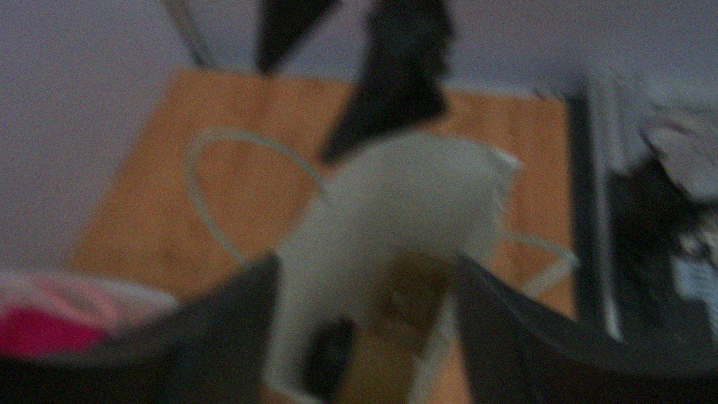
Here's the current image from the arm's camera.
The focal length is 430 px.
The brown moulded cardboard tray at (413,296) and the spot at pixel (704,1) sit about 60.0 cm from each other.
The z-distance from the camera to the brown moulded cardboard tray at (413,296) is 49.1 cm.
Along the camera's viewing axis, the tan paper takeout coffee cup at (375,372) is 38.2 cm out.
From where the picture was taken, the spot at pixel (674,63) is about 69.1 cm away.
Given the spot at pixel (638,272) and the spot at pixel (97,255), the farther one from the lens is the spot at pixel (97,255).
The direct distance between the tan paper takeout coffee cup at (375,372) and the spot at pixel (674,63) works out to 70.6 cm.
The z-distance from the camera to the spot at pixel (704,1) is 60.5 cm.
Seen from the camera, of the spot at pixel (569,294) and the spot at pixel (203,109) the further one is the spot at pixel (203,109).
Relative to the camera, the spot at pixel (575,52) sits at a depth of 70.4 cm.
